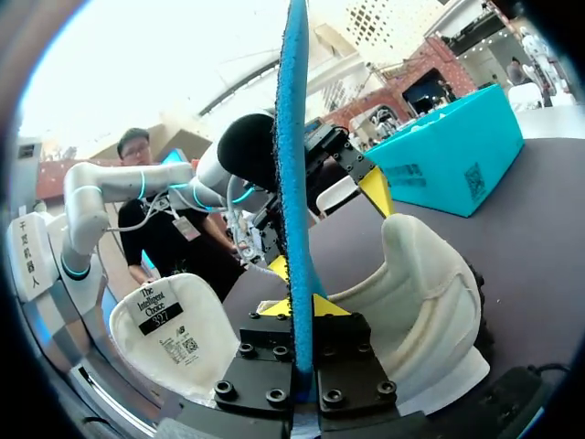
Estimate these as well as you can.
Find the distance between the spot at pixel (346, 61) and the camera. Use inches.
Approx. 193.5 inches.
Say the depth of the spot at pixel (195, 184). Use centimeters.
Approx. 51.1 centimeters.
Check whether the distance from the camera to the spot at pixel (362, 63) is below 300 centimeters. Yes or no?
No.
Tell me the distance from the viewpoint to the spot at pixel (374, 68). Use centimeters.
Approx. 443.7 centimeters.
